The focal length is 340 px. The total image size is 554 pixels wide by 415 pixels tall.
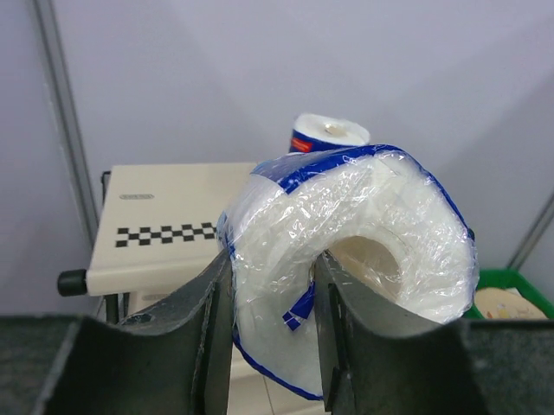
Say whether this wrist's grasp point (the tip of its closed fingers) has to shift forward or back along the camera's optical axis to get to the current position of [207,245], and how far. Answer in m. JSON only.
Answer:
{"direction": "forward", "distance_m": 0.245}

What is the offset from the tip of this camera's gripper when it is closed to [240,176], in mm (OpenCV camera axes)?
(-65, -70, 393)

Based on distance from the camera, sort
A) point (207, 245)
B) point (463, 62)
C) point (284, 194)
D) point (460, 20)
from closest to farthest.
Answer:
point (284, 194), point (207, 245), point (460, 20), point (463, 62)

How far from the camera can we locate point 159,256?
1.216 ft

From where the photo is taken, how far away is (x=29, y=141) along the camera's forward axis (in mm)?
560

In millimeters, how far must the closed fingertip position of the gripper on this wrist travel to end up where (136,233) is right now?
302

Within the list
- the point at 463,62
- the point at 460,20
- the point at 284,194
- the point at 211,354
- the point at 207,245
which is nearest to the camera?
the point at 211,354

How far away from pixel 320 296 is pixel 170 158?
69.0 cm

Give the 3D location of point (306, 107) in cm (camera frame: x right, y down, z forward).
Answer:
(5.3, -21.5, 71.8)

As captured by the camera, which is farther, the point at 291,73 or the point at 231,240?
the point at 291,73

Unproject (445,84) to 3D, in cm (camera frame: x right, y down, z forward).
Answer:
(35.2, -26.9, 72.5)

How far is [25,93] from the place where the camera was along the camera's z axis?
543mm

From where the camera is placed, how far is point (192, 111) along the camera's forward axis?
0.693 meters

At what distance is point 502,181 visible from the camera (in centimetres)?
87.8

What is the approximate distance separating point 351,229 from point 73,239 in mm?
777

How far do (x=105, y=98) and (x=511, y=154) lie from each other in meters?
0.937

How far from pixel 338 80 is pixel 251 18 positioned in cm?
20.7

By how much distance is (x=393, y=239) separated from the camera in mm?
132

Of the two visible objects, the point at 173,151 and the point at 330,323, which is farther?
the point at 173,151

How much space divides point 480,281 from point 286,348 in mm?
1066

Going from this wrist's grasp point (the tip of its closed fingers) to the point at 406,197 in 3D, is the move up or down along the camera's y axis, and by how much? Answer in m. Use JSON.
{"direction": "up", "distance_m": 0.023}

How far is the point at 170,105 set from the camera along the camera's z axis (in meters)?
0.682

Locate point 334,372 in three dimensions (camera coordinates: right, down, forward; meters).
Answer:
(0.014, 0.044, 0.091)

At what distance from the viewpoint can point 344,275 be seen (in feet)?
0.345

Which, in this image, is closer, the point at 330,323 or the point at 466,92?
the point at 330,323

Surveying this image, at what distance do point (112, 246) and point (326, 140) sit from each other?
0.277 meters

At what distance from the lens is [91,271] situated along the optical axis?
0.341 metres
